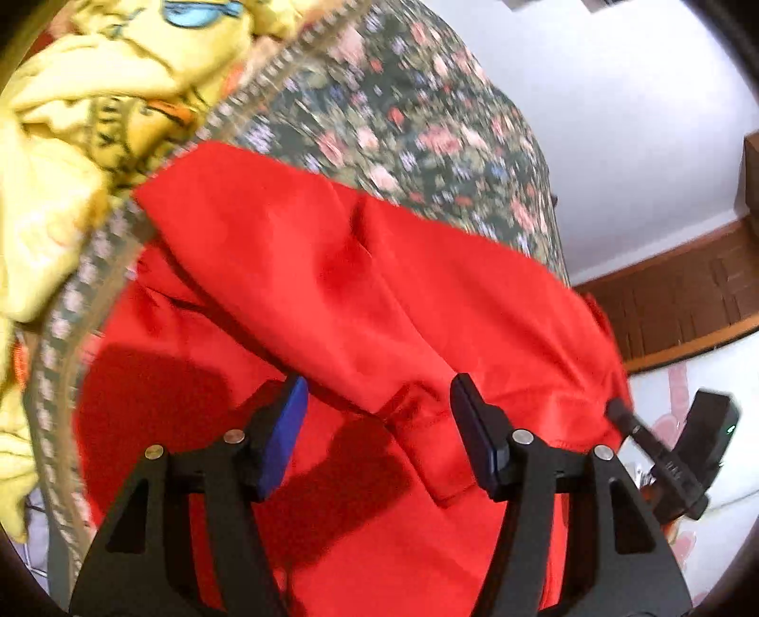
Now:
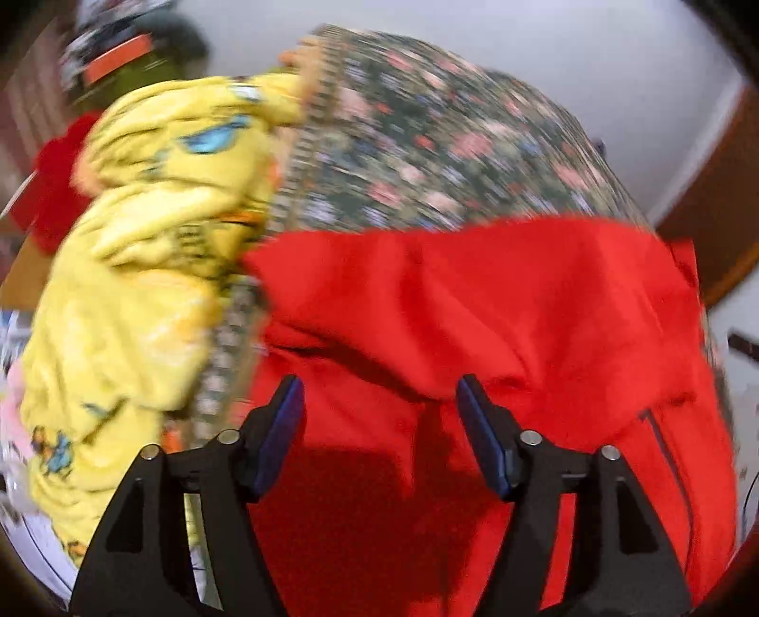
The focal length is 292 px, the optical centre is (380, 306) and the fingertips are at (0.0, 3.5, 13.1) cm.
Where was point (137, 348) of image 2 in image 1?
[6, 233]
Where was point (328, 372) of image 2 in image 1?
[196, 328]
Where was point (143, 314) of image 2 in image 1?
[25, 192]
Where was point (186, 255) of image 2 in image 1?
[95, 132]
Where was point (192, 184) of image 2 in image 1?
[144, 55]
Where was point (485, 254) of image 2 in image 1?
[422, 249]
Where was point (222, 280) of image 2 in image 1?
[117, 175]
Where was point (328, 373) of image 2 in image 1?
[197, 330]
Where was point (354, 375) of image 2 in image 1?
[232, 339]
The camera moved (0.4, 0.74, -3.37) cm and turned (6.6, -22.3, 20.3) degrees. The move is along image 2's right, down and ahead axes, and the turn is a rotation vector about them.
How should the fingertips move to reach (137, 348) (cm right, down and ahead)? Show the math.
In image 1: (6, 233)
Lens distortion: too large to triangulate
Estimated depth ≈ 14.4 cm
Right of the camera ≈ -16.3 cm
Down from the camera ≈ 2.8 cm
From the fingertips = (right, down, depth) − fingertips = (-16.3, 2.8, 14.4) − (0.0, 3.5, 13.1) = (-16.3, -0.7, 1.3) cm
Between the fingers? no
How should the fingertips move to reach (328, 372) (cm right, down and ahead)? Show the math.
In image 1: (196, 328)
Lens distortion: too large to triangulate
Estimated depth ≈ 17.6 cm
Right of the camera = (x − centre x) × depth / focal length = (328 − 380) × 17.6 / 292 = -3.1 cm
Down from the camera = (y − centre y) × depth / focal length = (372 − 306) × 17.6 / 292 = 4.0 cm
From the fingertips = (right, down, depth) − fingertips = (-3.1, 4.0, 17.6) − (0.0, 3.5, 13.1) = (-3.1, 0.5, 4.5) cm
Between the fingers? no
